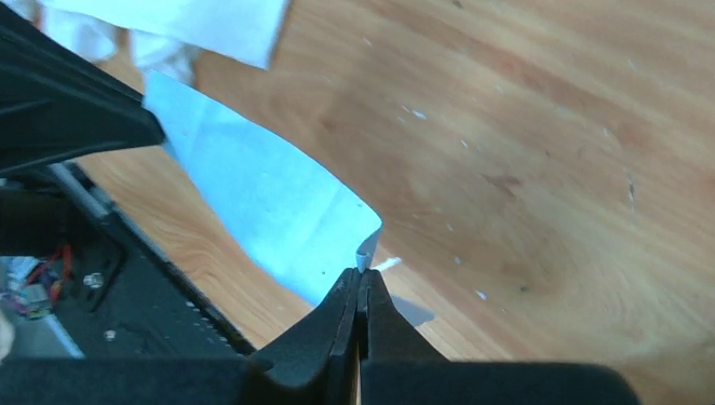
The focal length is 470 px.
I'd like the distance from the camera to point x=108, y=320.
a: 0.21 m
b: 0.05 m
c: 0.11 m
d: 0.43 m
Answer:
d: 0.43 m
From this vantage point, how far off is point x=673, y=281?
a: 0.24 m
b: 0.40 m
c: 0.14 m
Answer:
a: 0.24 m
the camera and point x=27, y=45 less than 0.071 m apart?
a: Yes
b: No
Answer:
b: No
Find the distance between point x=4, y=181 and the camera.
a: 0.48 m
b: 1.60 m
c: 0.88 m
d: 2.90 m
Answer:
a: 0.48 m
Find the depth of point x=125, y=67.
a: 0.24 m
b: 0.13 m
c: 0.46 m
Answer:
c: 0.46 m
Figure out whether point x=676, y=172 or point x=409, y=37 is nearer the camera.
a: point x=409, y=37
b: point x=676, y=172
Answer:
b: point x=676, y=172
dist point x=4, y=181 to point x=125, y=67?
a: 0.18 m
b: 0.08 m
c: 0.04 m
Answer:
a: 0.18 m
